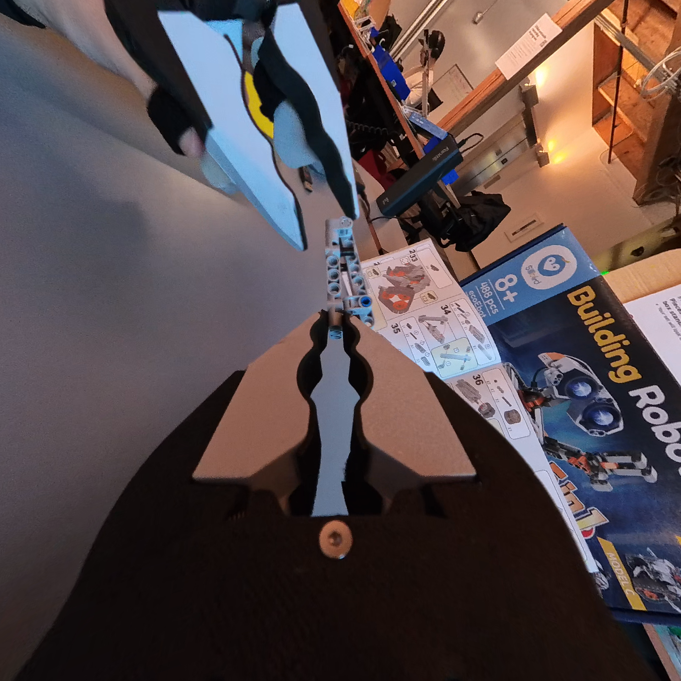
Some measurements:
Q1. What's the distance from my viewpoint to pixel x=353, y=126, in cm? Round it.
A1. 244cm

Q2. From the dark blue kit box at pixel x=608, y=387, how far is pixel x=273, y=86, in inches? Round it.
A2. 13in

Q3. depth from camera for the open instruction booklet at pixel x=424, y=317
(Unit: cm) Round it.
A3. 32cm

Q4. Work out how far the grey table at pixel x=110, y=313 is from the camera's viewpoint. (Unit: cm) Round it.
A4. 16cm

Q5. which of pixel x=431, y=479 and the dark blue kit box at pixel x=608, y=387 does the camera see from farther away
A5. the dark blue kit box at pixel x=608, y=387

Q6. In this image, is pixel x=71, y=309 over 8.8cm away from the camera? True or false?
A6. true

